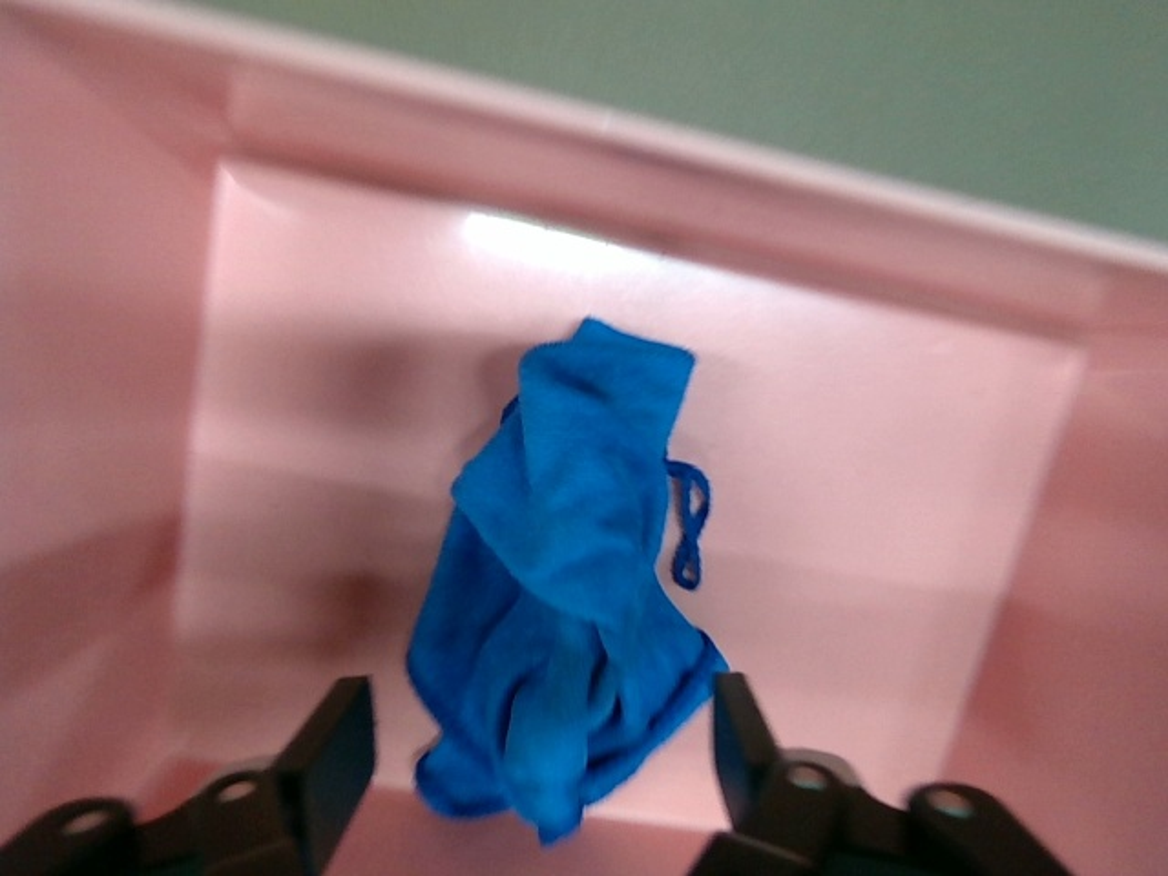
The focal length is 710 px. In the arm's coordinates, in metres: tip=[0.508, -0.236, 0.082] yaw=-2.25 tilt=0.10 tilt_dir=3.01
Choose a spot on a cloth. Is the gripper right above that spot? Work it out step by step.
Cloth: at (553, 665)
Where the gripper would land: (541, 624)
Offset right in the picture ≈ 0.002 m
Offset up in the picture ≈ -0.011 m
Picture right, in the arm's axes = (cos(yaw), sin(yaw)) = (cos(-2.25), sin(-2.25)) = (-0.628, -0.778)
Picture up, in the arm's axes = (-sin(yaw), cos(yaw)) = (0.778, -0.628)
Move = offset right * picture right + offset up * picture up = 0.002 * (-0.628, -0.778) + (-0.011) * (0.778, -0.628) = (-0.010, 0.005) m
New position = tip + move = (0.508, -0.236) + (-0.010, 0.005) = (0.498, -0.231) m
Distance to move = sqrt((-0.010)^2 + 0.005^2) = 0.011 m
Lined up (within 0.02 m)? 0.011 < 0.02, so yes
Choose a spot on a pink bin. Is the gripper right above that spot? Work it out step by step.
Pink bin: at (289, 250)
Where the gripper would land: (541, 624)
Offset right in the picture ≈ -0.078 m
Offset up in the picture ≈ 0.106 m
Picture right, in the arm's axes = (cos(yaw), sin(yaw)) = (cos(-2.25), sin(-2.25)) = (-0.628, -0.778)
Picture up, in the arm's axes = (-sin(yaw), cos(yaw)) = (0.778, -0.628)
Move = offset right * picture right + offset up * picture up = -0.078 * (-0.628, -0.778) + 0.106 * (0.778, -0.628) = (0.131, -0.006) m
New position = tip + move = (0.508, -0.236) + (0.131, -0.006) = (0.639, -0.242) m
Distance to move = sqrt(0.131^2 + (-0.006)^2) = 0.131 m
Lined up (within 0.02 m)? 0.131 >= 0.02, so no
